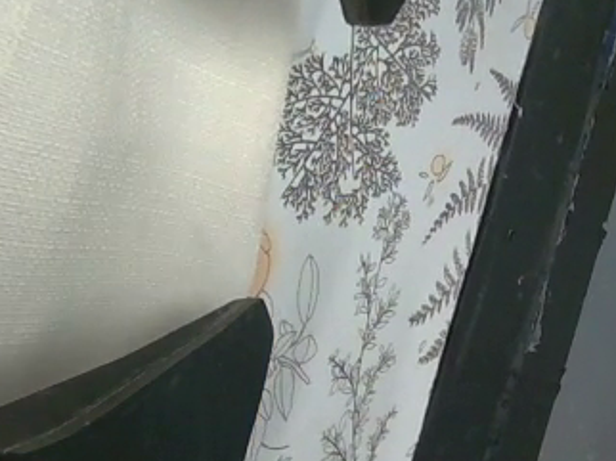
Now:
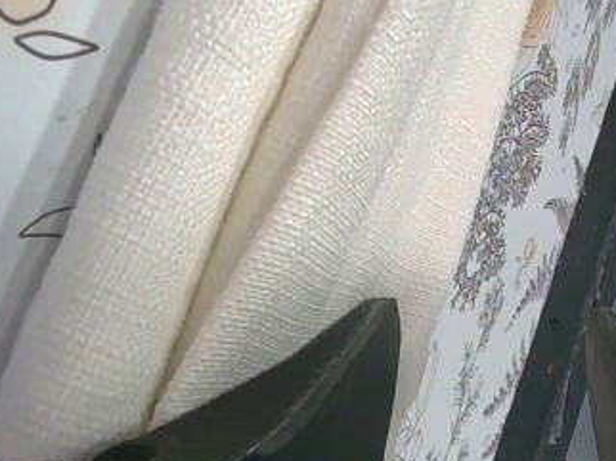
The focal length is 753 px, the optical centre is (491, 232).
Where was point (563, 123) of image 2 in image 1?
[462, 40]
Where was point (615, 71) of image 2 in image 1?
out of view
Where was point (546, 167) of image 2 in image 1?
[445, 84]
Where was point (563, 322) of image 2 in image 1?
[522, 234]
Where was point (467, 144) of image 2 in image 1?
[261, 72]
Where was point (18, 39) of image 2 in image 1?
out of view
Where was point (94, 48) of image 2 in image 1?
out of view
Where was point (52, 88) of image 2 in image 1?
out of view
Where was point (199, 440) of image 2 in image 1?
on the gripper
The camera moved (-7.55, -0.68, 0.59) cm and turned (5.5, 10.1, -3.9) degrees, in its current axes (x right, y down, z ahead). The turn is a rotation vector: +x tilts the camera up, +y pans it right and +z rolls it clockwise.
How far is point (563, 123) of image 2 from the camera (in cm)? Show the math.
Same point in image 1: (462, 40)
Lens distortion: small
With the camera's turn undone = (462, 40) rotated by (-5.5, -10.1, 3.9) degrees = (340, 106)
Disparity in x = 340 - 563 = -223 px
Pixels from centre = 340 - 491 = -151 px
Depth = (focal length * move right - pixels from centre * move ahead) / disparity = (753 * (-7.55) - (-151) * 0.59) / (-223) = (-5685.15 - (-89.09)) / (-223) = -5596.06 / (-223) = 25.1 cm
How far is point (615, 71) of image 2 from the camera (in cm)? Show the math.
Same point in image 1: out of view, so can't triangulate
Depth by eye: about 29.6 cm
